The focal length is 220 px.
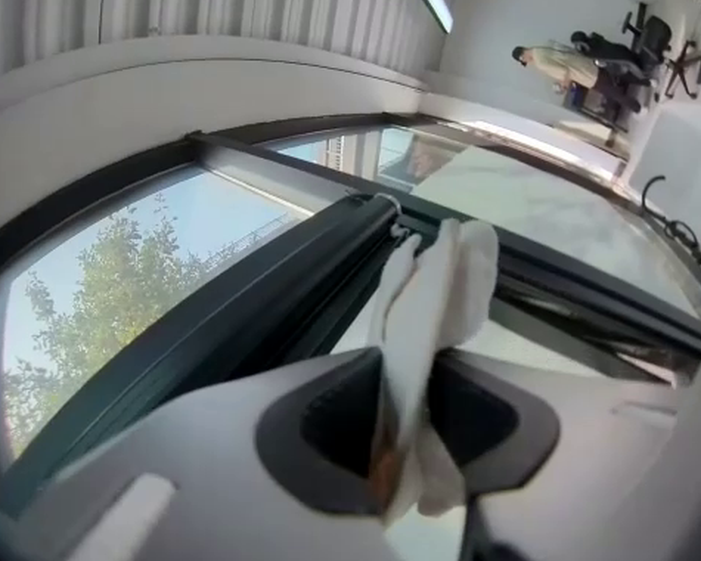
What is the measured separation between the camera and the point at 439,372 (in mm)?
88

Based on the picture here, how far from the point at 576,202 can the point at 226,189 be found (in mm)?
1517

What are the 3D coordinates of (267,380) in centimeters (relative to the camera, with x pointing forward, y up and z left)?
(7.8, -3.6, 3.0)

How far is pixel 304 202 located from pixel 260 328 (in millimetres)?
339

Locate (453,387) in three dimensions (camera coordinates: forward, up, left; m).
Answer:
(0.081, -0.044, -0.039)

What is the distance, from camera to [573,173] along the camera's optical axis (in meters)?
1.029

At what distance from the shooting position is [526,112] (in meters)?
1.653

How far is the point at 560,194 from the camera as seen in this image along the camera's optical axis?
798mm

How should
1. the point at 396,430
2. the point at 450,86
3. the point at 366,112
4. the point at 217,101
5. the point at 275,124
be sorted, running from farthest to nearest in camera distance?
the point at 450,86
the point at 366,112
the point at 275,124
the point at 217,101
the point at 396,430

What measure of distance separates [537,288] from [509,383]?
0.299 metres

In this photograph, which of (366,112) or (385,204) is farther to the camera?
(366,112)

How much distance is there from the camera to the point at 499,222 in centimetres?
53.5

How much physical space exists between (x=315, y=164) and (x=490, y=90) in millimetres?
3004

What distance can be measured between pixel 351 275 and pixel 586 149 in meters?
2.975

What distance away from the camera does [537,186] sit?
32.02 inches

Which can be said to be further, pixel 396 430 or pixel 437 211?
pixel 437 211

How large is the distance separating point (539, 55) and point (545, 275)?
325.6cm

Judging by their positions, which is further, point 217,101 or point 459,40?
point 459,40

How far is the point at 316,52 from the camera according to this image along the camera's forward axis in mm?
872

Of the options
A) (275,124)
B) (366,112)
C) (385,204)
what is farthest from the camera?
(366,112)

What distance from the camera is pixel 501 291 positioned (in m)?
0.297

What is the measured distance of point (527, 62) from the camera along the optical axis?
1.317 metres

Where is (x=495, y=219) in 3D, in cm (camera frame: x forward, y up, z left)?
(54.4, 16.9, -41.9)
